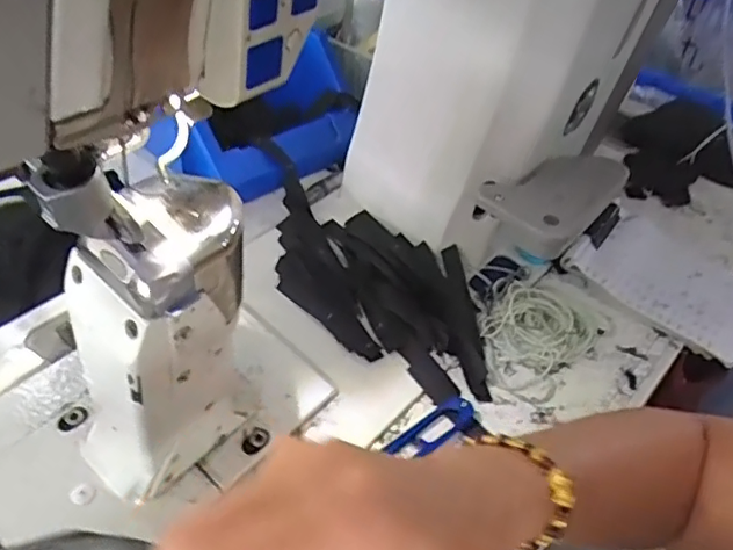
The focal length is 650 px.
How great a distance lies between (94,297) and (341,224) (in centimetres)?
28.2

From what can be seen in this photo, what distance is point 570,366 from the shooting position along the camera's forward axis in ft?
1.530

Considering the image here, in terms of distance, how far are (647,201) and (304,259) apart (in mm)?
326

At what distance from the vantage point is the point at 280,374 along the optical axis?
424 mm

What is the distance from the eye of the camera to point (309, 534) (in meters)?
0.164

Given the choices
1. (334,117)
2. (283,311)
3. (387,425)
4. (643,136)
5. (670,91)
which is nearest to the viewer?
(387,425)

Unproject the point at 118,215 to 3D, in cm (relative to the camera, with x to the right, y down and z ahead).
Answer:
(-9.1, -2.2, 23.6)

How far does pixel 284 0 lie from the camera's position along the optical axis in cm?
19.2

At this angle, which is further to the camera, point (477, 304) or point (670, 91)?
point (670, 91)

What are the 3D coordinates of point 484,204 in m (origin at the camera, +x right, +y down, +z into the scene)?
(0.080, -0.048, 0.443)

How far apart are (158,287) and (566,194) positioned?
0.298 metres

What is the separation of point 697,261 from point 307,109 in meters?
0.369

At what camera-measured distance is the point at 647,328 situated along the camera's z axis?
0.492 metres

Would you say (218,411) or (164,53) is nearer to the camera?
(164,53)

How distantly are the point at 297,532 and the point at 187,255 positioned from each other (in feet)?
0.437

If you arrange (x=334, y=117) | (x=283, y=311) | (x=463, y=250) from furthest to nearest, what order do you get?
(x=334, y=117) → (x=463, y=250) → (x=283, y=311)

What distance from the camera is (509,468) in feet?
0.816

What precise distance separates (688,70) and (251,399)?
150.3cm

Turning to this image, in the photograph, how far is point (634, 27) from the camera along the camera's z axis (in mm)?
394

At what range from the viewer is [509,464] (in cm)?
25.1

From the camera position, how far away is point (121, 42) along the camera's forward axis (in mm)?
171

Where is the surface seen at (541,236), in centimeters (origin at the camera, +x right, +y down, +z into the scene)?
(11.5, -2.6, 42.7)

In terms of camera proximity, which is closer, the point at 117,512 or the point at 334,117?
the point at 117,512
